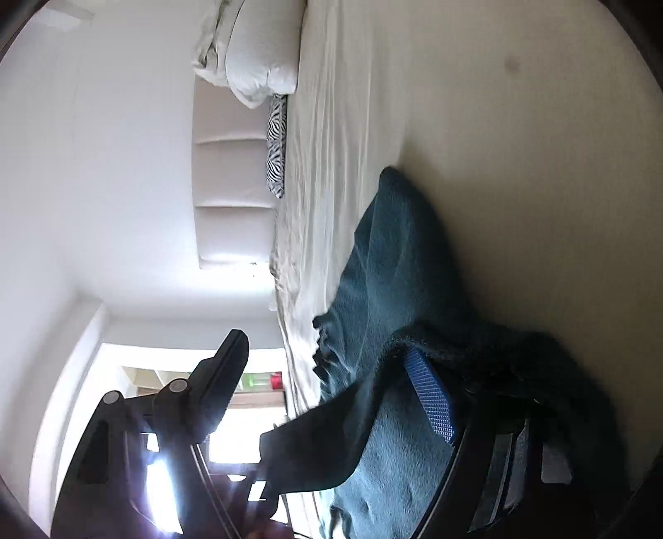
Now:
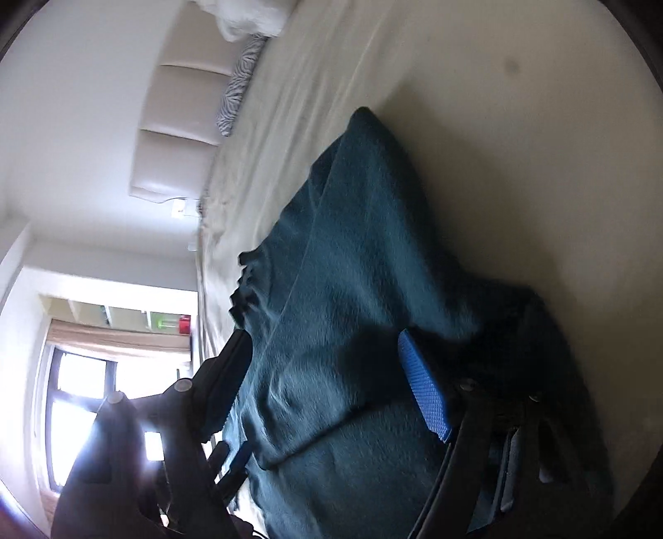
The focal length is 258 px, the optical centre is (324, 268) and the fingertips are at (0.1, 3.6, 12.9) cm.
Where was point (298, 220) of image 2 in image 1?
[356, 284]
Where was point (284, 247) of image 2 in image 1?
[350, 309]
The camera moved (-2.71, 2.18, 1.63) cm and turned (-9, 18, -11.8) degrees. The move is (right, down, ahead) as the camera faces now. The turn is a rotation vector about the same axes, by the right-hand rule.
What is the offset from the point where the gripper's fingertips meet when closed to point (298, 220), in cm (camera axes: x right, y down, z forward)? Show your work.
Match in image 1: (356, 284)
Lens distortion: small
Corrected for the turn = (356, 284) rotated by (9, -18, 11.8) degrees = (275, 241)
Disparity in x = 275 - 298 = -23 px
Pixels from centre = 275 - 324 = -49 px
Depth = (focal length * move right - pixels from centre * move ahead) / disparity = (258 * (-2.71) - (-49) * 1.63) / (-23) = (-699.18 - (-79.87)) / (-23) = -619.31 / (-23) = 26.9 cm
Right of the camera = (x - centre x) * depth / focal length = (298 - 324) * 26.9 / 258 = -2.7 cm
Down from the camera = (y - centre y) * depth / focal length = (220 - 268) * 26.9 / 258 = -5.0 cm
Offset = (right, down, depth) - fingertips = (-2.7, -5.0, 26.9) - (0.1, 3.6, 12.9) = (-2.8, -8.6, 14.0) cm
Between the fingers? no
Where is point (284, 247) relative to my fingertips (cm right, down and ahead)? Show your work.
Match in image 1: (350, 309)
Lens distortion: small
Corrected for the turn = (350, 309) rotated by (9, -18, 11.8) degrees = (264, 265)
Disparity in x = 264 - 284 = -20 px
Pixels from centre = 264 - 324 = -60 px
Depth = (focal length * move right - pixels from centre * move ahead) / disparity = (258 * (-2.71) - (-60) * 1.63) / (-20) = (-699.18 - (-97.8)) / (-20) = -601.38 / (-20) = 30.1 cm
Right of the camera = (x - centre x) * depth / focal length = (284 - 324) * 30.1 / 258 = -4.7 cm
Down from the camera = (y - centre y) * depth / focal length = (247 - 268) * 30.1 / 258 = -2.5 cm
Offset = (right, down, depth) - fingertips = (-4.7, -2.5, 30.1) - (0.1, 3.6, 12.9) = (-4.8, -6.1, 17.2) cm
Between the fingers? no
